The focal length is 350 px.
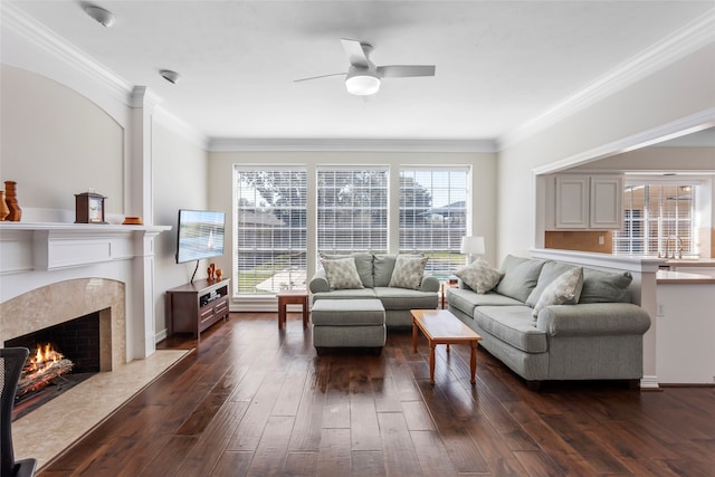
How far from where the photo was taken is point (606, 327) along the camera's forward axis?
2869mm

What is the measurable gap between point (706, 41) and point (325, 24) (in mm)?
2648

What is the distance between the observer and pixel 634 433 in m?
2.30

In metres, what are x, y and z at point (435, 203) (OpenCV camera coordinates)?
(1.32, -0.59, 5.92)

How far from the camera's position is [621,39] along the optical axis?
2613mm

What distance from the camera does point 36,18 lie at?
2357 mm

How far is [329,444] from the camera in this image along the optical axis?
219 centimetres

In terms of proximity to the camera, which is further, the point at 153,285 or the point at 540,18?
the point at 153,285

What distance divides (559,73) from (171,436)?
168 inches

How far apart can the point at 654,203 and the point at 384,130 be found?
4.47m

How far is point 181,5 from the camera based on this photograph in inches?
88.2

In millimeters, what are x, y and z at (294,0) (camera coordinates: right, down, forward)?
(-401, -1512, 2207)

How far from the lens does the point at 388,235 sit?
5.87 meters

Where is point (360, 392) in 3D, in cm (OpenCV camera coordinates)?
(2, 127, 287)

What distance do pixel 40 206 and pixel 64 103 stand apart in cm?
87

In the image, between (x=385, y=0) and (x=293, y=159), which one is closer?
(x=385, y=0)

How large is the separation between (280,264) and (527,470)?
4.62 metres

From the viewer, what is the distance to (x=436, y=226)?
5930 mm

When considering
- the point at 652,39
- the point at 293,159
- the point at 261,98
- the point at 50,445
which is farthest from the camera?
the point at 293,159

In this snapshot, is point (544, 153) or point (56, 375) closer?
point (56, 375)

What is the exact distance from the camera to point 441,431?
231 centimetres

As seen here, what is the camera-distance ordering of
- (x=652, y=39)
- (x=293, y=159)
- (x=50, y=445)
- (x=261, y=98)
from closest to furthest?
1. (x=50, y=445)
2. (x=652, y=39)
3. (x=261, y=98)
4. (x=293, y=159)

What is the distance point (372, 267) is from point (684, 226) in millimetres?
4951
